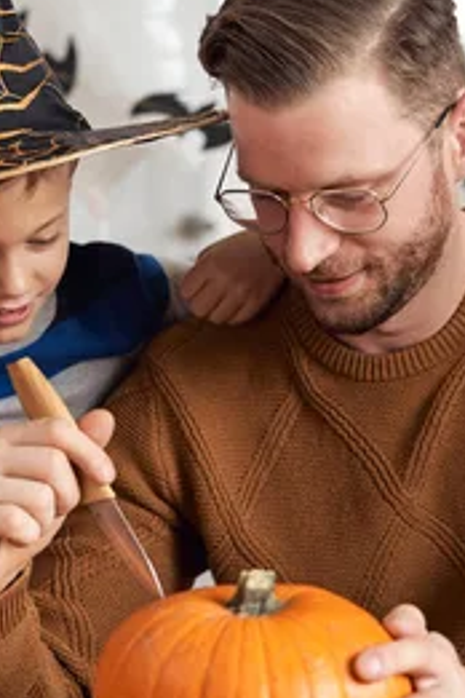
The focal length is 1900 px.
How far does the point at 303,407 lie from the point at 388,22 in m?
0.33

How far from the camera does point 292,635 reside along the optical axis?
1132 millimetres

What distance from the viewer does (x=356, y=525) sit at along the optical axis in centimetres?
155

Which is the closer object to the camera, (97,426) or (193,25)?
(97,426)

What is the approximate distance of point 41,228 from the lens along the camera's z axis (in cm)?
154

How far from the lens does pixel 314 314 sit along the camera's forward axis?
5.05 ft

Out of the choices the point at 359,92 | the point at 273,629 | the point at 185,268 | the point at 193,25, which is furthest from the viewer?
the point at 193,25

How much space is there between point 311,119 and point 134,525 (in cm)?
38

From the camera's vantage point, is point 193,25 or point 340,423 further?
point 193,25

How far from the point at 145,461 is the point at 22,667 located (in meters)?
0.26

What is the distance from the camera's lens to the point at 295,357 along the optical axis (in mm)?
1601

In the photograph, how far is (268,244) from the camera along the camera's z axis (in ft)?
4.94

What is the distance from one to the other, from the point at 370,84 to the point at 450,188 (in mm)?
139

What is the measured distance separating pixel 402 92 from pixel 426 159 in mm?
59

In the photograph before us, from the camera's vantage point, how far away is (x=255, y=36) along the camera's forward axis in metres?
1.45

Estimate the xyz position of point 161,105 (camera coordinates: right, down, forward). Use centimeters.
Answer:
(-11, -39, 301)

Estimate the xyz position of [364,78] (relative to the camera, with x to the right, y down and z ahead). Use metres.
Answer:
(0.10, -0.20, 1.44)

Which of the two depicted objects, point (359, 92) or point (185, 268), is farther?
point (185, 268)

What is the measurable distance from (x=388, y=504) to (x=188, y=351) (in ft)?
0.74

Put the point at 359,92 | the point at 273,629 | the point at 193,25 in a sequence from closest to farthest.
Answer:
the point at 273,629 < the point at 359,92 < the point at 193,25

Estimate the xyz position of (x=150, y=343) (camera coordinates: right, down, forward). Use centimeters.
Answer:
(-7, 0, 168)

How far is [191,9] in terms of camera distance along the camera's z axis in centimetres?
301

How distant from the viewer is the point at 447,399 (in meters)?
1.53
